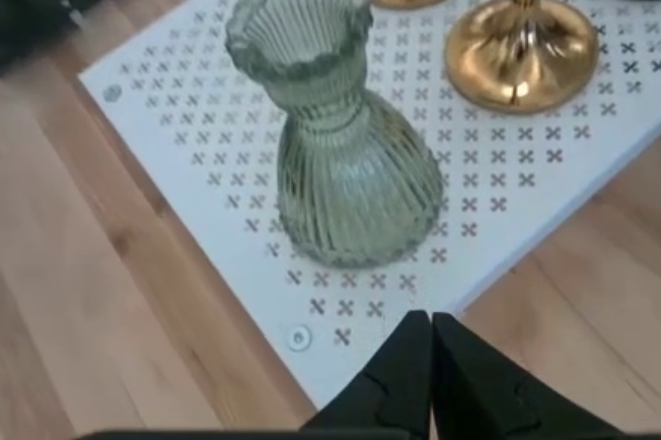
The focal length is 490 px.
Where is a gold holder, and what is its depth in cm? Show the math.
Position in the image: (522, 42)
Edges: (467, 97), (575, 10)
Span in the image = √((575 - 467)² + (97 - 10)²) = 139 px
Actual span ≈ 6.1 cm
Distance from the camera = focal length · actual span / span in the image = 490 · 6.1 / 139 = 21.5 cm
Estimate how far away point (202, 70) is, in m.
0.25
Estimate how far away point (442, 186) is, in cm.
20.2
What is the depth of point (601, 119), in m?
0.20
